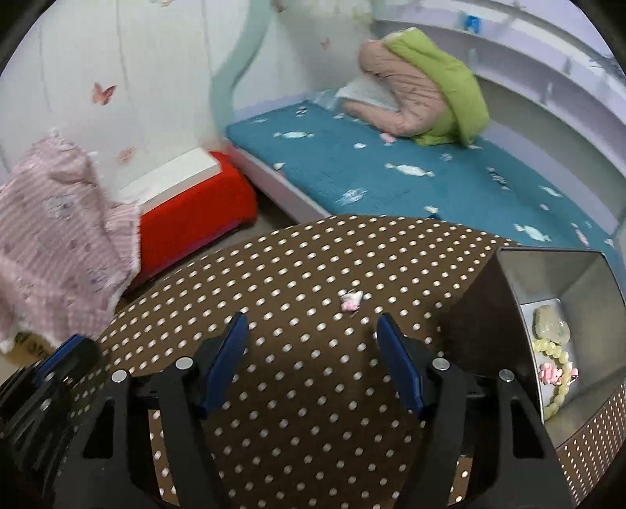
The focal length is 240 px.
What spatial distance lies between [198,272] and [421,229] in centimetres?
17.8

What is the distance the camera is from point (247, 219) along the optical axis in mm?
1132

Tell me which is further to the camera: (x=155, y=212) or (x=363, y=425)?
(x=155, y=212)

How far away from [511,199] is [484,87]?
776mm

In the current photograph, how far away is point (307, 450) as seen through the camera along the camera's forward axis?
92mm

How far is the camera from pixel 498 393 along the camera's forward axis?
0.05m

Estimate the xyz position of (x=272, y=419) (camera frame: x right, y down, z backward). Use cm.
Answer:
(-2.1, 8.5, -10.3)

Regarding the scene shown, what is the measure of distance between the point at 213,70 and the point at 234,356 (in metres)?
1.26

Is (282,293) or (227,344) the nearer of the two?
(227,344)

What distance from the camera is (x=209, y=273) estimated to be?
0.16 meters

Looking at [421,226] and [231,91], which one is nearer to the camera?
[421,226]

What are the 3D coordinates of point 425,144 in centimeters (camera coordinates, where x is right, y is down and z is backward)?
(49.5, -48.6, -89.8)

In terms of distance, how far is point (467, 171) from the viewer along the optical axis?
778 millimetres

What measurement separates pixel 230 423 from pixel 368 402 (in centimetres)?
7.5

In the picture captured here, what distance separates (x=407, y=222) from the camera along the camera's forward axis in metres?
0.19

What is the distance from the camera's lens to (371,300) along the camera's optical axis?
148 millimetres

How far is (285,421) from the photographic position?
10.3cm
